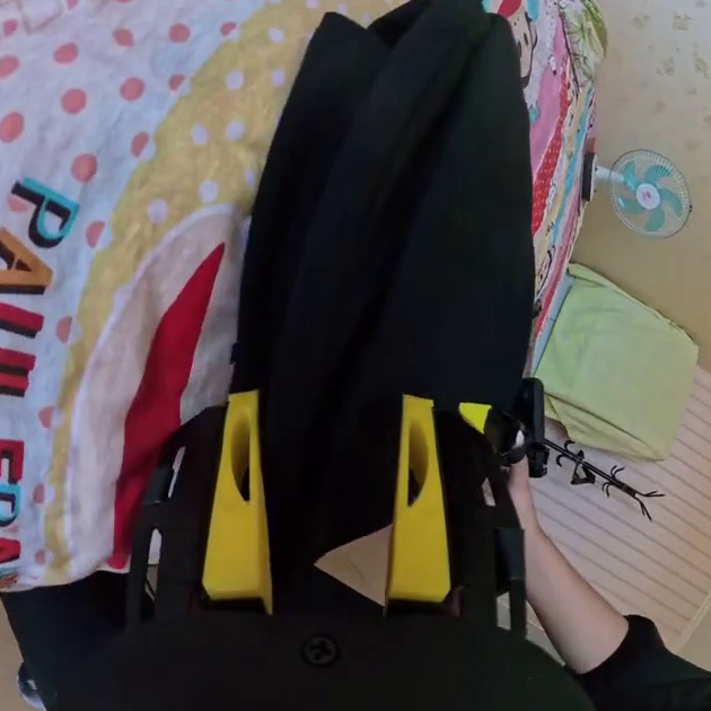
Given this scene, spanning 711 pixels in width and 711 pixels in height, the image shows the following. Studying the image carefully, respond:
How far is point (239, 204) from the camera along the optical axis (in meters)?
0.124

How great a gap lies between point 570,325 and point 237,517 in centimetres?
245.6

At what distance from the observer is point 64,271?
0.249ft

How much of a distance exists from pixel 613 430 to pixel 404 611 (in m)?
2.475

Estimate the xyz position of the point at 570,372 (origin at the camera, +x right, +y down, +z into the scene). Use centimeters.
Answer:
(148.0, 7.3, 191.1)

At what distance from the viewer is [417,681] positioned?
0.034 metres

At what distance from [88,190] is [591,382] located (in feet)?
8.059

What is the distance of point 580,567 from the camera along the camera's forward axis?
1.748 m

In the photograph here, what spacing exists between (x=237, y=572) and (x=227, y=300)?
11.1cm

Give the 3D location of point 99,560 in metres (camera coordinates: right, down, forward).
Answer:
(-0.124, 0.095, 0.099)

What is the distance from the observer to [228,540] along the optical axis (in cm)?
6.4

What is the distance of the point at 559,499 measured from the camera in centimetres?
197.2

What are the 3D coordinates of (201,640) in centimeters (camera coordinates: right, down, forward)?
(-2.7, 5.0, 3.7)

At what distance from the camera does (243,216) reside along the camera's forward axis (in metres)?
0.127

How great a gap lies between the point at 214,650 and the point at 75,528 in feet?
0.363

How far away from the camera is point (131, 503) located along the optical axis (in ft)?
0.363

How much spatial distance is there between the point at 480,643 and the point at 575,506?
106.07 inches

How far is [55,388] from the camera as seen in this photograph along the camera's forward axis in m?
0.079
